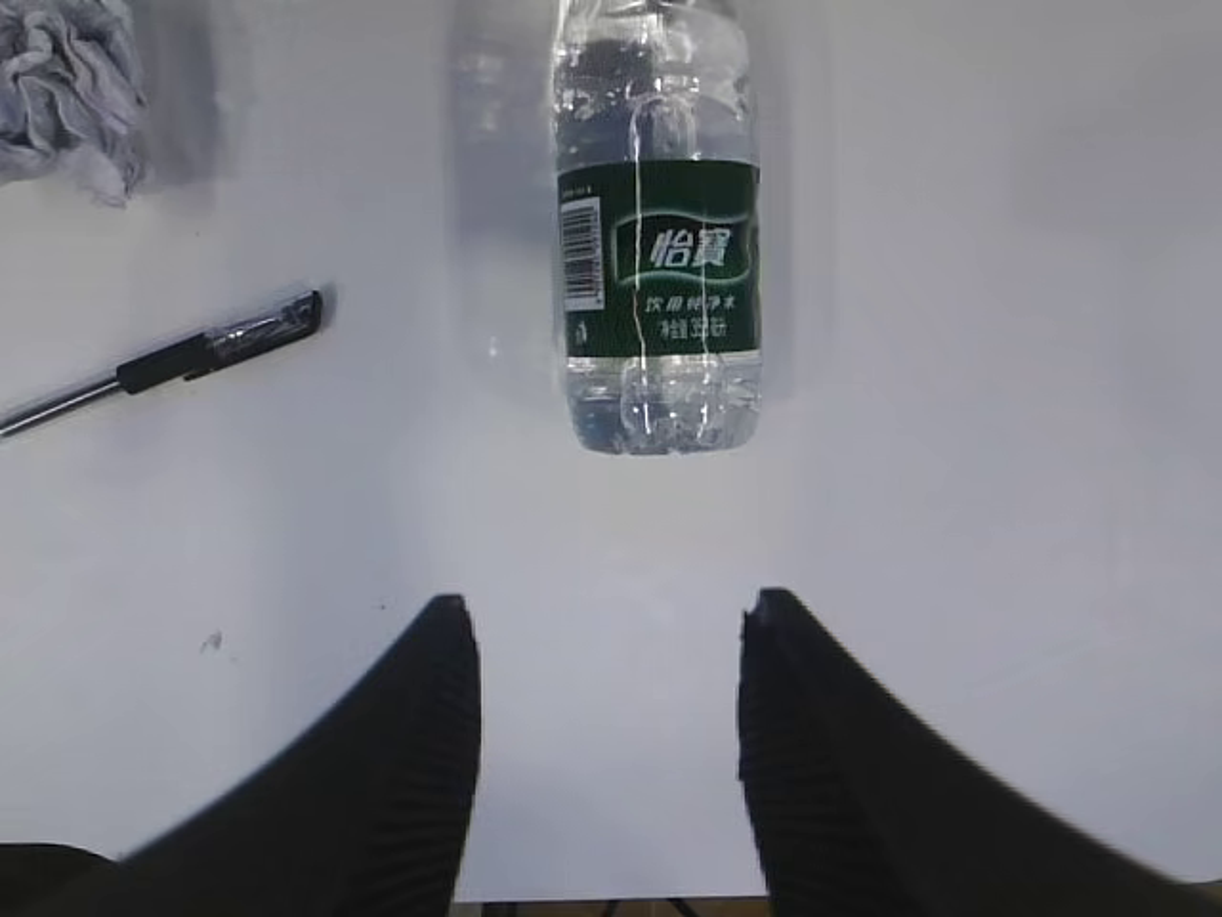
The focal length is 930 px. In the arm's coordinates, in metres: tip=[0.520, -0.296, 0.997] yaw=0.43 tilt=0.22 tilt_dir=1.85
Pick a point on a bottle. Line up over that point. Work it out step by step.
Bottle: at (659, 230)
Going straight down, the gripper lands at: (579, 401)
Error right in the image ~ 0.023 m
Error up in the image ~ 0.049 m
Image right, in the arm's axes = (cos(yaw), sin(yaw)) = (cos(0.43), sin(0.43)) = (0.909, 0.417)
Image up, in the arm's axes = (-sin(yaw), cos(yaw)) = (-0.417, 0.909)
Move = error right * image right + error up * image up = 0.023 * (0.909, 0.417) + 0.049 * (-0.417, 0.909) = (0.000, 0.054) m
Target = tip + move = (0.520, -0.296) + (0.000, 0.054) = (0.520, -0.242) m
Length of the move = sqrt(0.000**2 + 0.054**2) = 0.054 m
Lined up before the move (within 0.02 m)? 0.054 >= 0.02, so no
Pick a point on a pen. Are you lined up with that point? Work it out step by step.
Pen: at (182, 362)
Going straight down, the gripper lands at: (579, 401)
Error right in the image ~ -0.127 m
Error up in the image ~ 0.008 m
Image right, in the arm's axes = (cos(yaw), sin(yaw)) = (cos(0.43), sin(0.43)) = (0.909, 0.417)
Image up, in the arm's axes = (-sin(yaw), cos(yaw)) = (-0.417, 0.909)
Move = error right * image right + error up * image up = -0.127 * (0.909, 0.417) + 0.008 * (-0.417, 0.909) = (-0.119, -0.046) m
Target = tip + move = (0.520, -0.296) + (-0.119, -0.046) = (0.401, -0.342) m
Length of the move = sqrt((-0.119)**2 + (-0.046)**2) = 0.128 m
Lined up (within 0.02 m)? 0.128 >= 0.02, so no
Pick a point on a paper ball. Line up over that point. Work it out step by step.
Paper ball: at (67, 86)
Going straight down, the gripper lands at: (579, 401)
Error right in the image ~ -0.144 m
Error up in the image ~ 0.088 m
Image right, in the arm's axes = (cos(yaw), sin(yaw)) = (cos(0.43), sin(0.43)) = (0.909, 0.417)
Image up, in the arm's axes = (-sin(yaw), cos(yaw)) = (-0.417, 0.909)
Move = error right * image right + error up * image up = -0.144 * (0.909, 0.417) + 0.088 * (-0.417, 0.909) = (-0.168, 0.020) m
Target = tip + move = (0.520, -0.296) + (-0.168, 0.020) = (0.352, -0.276) m
Length of the move = sqrt((-0.168)**2 + 0.020**2) = 0.169 m
Lined up before the move (within 0.02 m)? 0.169 >= 0.02, so no
